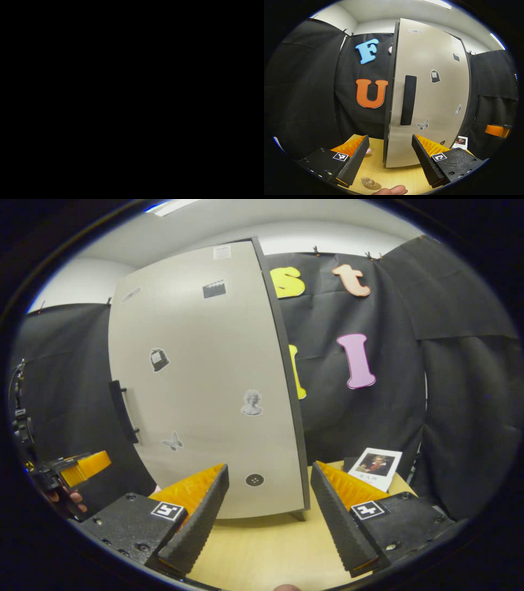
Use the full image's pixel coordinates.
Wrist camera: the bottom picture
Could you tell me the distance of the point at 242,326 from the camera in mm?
293

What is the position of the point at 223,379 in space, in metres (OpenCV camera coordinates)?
(-0.070, -0.031, 0.307)

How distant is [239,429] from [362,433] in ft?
2.343

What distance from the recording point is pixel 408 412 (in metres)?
0.679

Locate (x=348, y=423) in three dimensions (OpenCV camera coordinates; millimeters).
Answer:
(419, 160, 771)

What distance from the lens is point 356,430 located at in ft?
2.509

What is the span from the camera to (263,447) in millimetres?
333

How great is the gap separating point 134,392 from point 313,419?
727 millimetres

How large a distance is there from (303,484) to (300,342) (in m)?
0.703

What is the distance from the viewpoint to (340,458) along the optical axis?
2.587 ft

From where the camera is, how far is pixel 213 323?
0.288m

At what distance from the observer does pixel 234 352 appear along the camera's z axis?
300 mm

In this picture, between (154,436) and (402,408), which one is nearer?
(154,436)

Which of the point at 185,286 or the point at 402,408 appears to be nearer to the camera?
the point at 185,286

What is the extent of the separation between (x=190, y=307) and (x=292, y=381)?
25.9 cm

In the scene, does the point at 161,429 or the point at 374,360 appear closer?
the point at 161,429

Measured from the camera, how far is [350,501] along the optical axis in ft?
0.251
